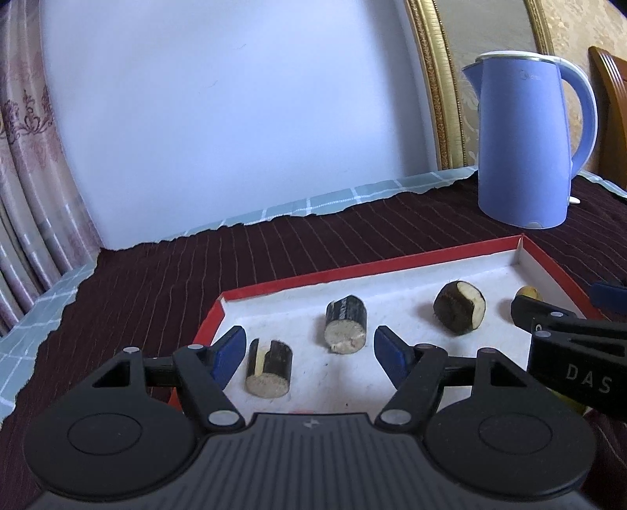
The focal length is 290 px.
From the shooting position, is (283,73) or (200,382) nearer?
(200,382)

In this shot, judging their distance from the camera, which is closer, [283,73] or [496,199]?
[496,199]

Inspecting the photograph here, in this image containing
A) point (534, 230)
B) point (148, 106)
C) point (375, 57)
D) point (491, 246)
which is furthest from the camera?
point (148, 106)

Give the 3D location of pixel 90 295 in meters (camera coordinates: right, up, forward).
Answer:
(-0.410, -0.065, 0.433)

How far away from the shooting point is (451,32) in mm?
464

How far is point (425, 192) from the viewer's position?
0.463 m

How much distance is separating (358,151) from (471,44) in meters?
0.430

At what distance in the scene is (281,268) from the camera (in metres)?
0.363

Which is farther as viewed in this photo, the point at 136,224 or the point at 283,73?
the point at 136,224

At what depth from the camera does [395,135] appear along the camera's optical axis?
70.8cm

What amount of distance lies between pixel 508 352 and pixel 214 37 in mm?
894

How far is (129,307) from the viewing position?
36.8 cm

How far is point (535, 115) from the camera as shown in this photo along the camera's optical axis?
242mm

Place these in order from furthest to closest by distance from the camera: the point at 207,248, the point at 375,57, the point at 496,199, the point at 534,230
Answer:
the point at 375,57 > the point at 207,248 > the point at 496,199 > the point at 534,230

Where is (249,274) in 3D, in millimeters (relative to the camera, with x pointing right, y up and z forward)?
(-78, -16, 371)

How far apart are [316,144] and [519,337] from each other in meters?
0.691

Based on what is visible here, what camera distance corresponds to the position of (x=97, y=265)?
560 millimetres

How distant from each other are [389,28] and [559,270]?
704 mm

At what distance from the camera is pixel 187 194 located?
84.6 cm

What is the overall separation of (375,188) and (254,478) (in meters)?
0.553

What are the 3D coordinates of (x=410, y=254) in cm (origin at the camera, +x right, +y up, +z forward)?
(11.5, 0.8, 32.5)

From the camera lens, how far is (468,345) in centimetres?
19.5

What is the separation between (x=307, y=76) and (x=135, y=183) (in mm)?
640
